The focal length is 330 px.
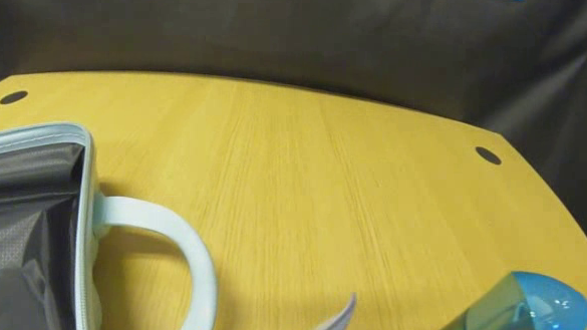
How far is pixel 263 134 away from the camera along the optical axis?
0.39m

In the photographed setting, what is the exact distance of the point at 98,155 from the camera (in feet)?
0.97

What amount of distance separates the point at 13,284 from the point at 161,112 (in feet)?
0.98

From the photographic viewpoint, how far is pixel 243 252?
0.763 feet

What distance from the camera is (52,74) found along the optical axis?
465mm

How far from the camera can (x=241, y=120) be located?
403mm

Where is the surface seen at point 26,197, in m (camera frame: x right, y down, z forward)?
(-0.222, 0.021, 0.200)

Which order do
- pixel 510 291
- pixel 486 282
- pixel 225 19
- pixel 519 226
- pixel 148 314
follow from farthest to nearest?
pixel 225 19 > pixel 519 226 > pixel 486 282 > pixel 148 314 > pixel 510 291

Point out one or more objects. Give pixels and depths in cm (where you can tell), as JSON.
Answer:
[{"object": "bottle", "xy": [501, 329]}, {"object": "wooden table", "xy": [331, 174], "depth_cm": 34.5}, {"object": "small pale-blue suitcase", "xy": [84, 245], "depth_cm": 13.6}]

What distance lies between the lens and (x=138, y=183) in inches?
10.78

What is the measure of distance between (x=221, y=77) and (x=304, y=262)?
41.0 centimetres

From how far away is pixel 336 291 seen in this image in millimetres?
218

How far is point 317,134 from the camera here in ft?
1.35

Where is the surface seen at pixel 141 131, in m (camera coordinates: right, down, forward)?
(-0.174, -0.049, 0.344)

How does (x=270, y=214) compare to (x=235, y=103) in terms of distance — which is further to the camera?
(x=235, y=103)

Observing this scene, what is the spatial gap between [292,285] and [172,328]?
0.303ft

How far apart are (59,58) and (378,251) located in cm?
62.1

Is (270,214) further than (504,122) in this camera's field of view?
No
